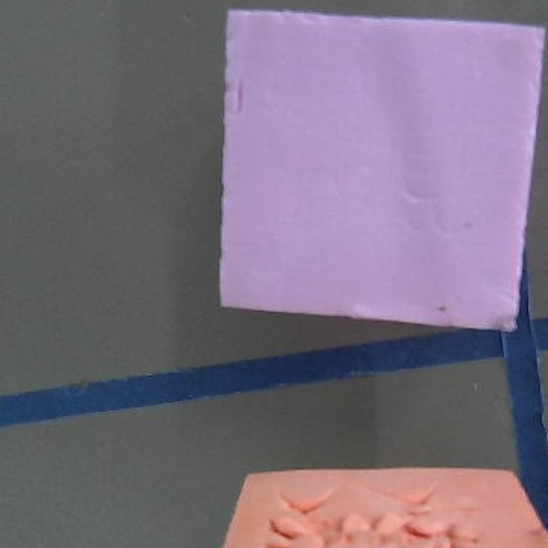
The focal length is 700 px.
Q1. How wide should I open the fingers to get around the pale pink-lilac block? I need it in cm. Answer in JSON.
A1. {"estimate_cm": 6.2}

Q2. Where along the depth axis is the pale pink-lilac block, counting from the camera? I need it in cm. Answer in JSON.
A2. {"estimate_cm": 14.3}

